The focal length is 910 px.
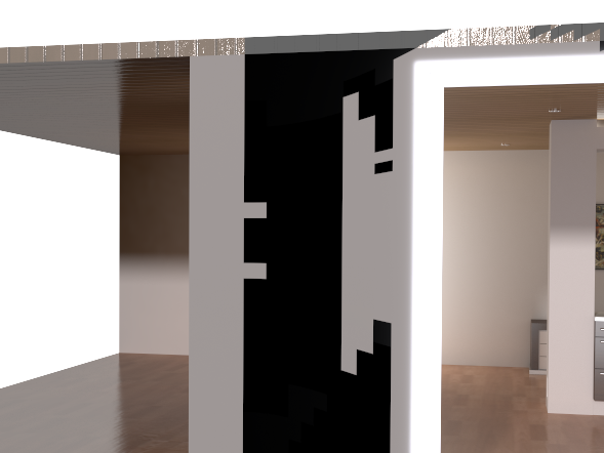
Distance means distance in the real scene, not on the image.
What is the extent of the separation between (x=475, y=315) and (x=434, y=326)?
638 centimetres

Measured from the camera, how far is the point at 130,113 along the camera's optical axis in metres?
8.10

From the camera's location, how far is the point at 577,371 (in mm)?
8278

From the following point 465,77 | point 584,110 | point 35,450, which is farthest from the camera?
point 584,110

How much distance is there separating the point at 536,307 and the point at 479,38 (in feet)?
22.0

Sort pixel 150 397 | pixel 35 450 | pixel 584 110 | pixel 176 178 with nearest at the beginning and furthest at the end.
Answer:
pixel 35 450
pixel 584 110
pixel 150 397
pixel 176 178

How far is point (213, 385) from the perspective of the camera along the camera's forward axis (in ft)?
17.8

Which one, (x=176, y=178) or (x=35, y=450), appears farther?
(x=176, y=178)

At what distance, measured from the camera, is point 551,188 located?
8.35 meters

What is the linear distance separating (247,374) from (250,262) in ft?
2.19

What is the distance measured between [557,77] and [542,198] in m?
6.38

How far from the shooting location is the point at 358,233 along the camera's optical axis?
5256mm

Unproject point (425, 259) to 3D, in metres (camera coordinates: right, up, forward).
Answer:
(0.70, -0.19, 5.17)

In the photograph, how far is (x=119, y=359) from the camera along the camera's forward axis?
1179 centimetres

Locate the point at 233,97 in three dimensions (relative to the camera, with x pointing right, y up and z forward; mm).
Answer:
(-407, 763, 5428)

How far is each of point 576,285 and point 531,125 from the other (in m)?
1.62

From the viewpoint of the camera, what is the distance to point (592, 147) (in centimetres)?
827

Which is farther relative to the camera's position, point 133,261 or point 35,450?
point 133,261

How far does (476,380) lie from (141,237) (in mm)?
4961

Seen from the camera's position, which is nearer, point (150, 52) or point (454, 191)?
point (150, 52)

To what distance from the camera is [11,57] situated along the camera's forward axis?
5.75m

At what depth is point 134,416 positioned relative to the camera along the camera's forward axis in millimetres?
8088

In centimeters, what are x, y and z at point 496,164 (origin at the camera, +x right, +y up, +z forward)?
(243, 77, 1133)
